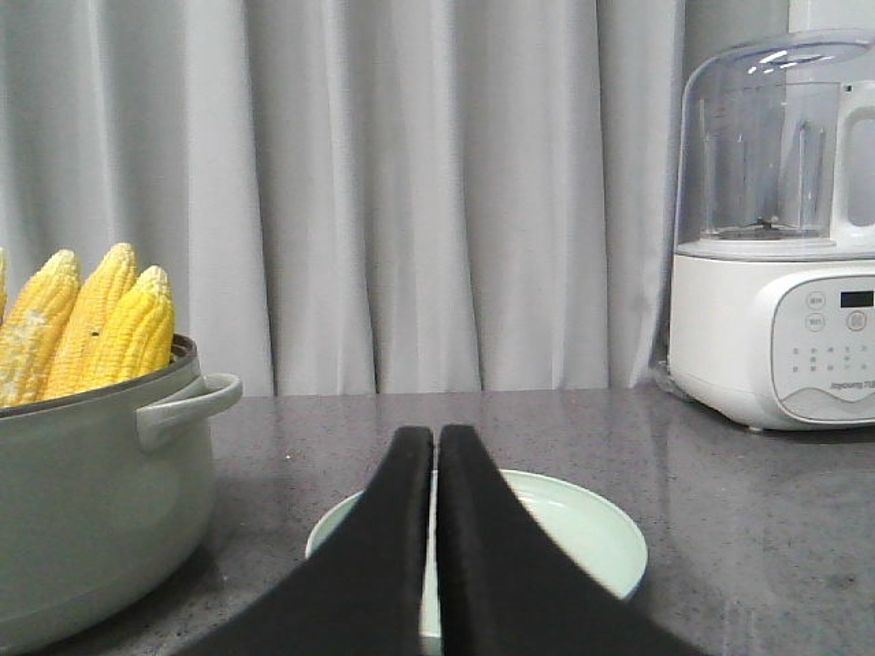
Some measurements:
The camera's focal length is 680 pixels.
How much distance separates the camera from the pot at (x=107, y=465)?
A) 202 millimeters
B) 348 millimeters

B

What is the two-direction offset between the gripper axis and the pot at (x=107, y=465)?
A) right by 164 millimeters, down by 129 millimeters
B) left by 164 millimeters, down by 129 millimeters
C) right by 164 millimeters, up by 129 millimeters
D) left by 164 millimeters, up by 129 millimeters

B

